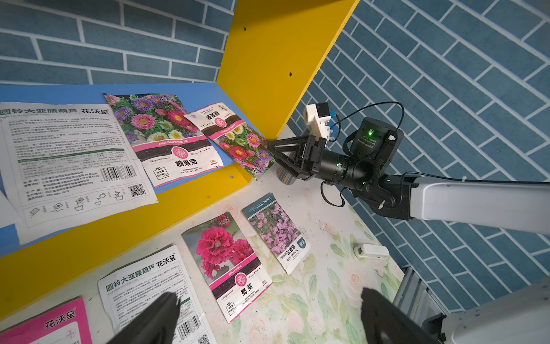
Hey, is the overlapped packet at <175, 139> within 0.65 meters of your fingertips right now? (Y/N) Y
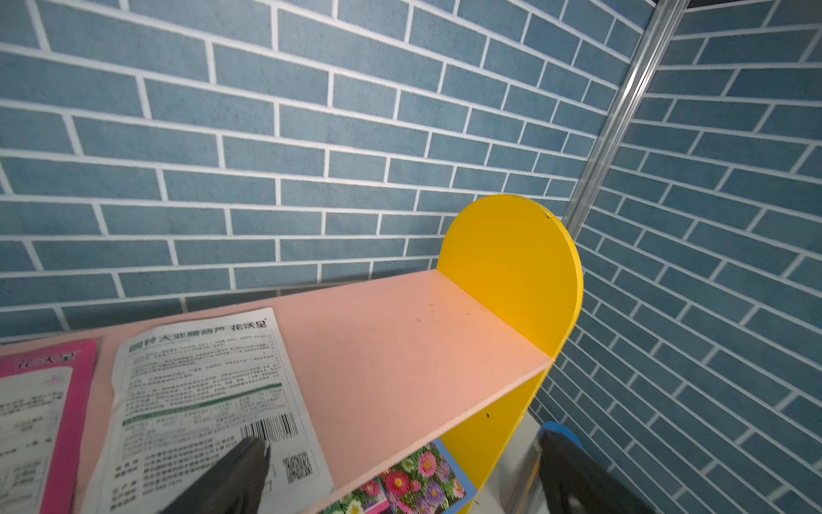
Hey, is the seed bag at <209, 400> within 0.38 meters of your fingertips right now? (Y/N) Y
